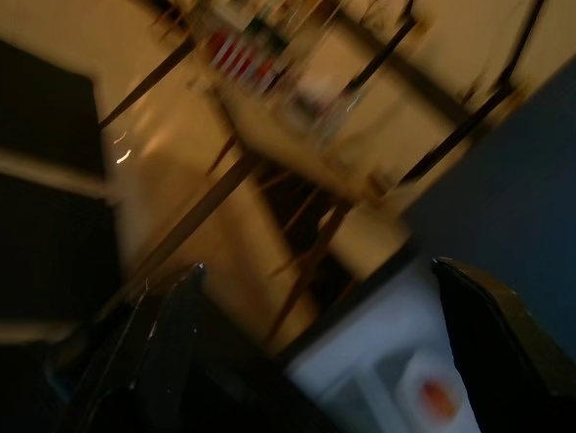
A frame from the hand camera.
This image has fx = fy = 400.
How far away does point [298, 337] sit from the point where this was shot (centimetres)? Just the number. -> 55.2
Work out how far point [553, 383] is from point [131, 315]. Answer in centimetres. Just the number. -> 7.8
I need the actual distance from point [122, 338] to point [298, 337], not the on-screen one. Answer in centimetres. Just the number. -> 50.3
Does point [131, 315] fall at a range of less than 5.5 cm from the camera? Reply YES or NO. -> NO.
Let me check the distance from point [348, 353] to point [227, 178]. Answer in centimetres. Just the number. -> 62.2
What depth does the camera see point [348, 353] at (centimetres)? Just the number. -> 56.9
